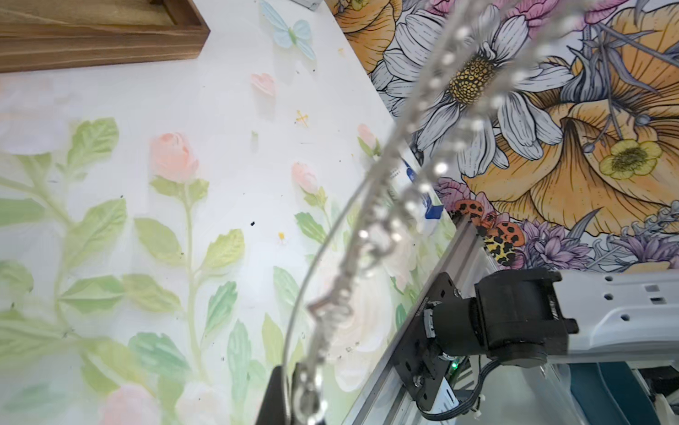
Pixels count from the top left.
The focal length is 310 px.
lens-to-point at (142, 116) distance = 257 millimeters.
shallower of the point at (86, 128) and the point at (480, 175) = The point at (86, 128).
viewer distance to the point at (147, 62) = 280 millimeters.
distant one of the point at (205, 296), the point at (23, 339) = The point at (205, 296).
estimated depth of the point at (385, 60) = 674 millimeters.
